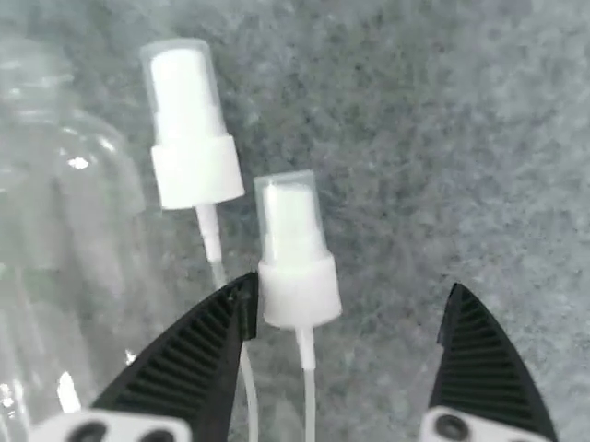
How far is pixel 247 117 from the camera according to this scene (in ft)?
0.428

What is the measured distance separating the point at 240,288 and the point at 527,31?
0.384 ft

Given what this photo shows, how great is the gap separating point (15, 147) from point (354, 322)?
124mm

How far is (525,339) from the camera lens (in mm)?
143

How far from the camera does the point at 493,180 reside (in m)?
0.134

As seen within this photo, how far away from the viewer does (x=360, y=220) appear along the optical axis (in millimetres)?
136

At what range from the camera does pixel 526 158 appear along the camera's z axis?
133mm

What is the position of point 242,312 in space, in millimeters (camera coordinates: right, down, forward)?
(-17, 26, 118)

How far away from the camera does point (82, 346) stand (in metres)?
0.142

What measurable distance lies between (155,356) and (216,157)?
53mm

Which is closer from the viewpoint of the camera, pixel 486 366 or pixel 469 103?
pixel 486 366

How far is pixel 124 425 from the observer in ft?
0.239

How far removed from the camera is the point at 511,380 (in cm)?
8.7

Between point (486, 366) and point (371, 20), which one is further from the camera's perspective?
point (371, 20)

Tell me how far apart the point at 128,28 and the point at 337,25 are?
0.064 m

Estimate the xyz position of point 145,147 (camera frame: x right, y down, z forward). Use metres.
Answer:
(-0.050, -0.024, 0.132)
